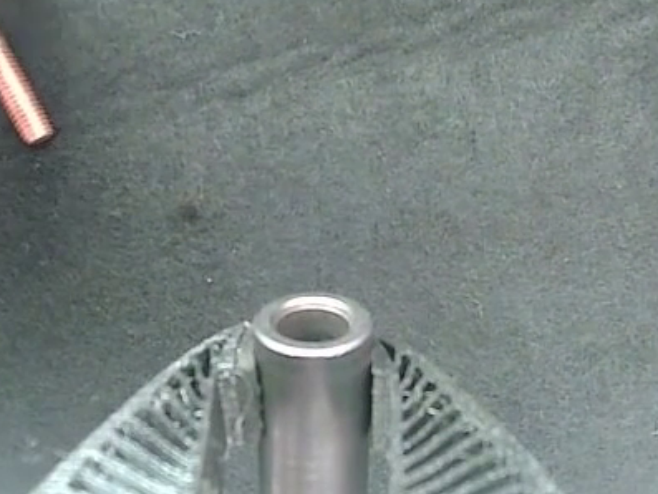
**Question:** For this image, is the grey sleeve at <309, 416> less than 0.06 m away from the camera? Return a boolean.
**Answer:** false

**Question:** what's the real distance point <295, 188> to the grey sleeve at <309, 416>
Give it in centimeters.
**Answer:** About 10.6 cm, straight-line.

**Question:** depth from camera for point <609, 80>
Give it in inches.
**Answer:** Maybe 8.0 in.

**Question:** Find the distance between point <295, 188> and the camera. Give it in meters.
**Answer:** Roughly 0.215 m from the viewpoint.

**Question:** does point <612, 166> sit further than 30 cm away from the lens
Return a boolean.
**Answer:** false

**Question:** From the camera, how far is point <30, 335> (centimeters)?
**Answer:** Approximately 22.6 cm.

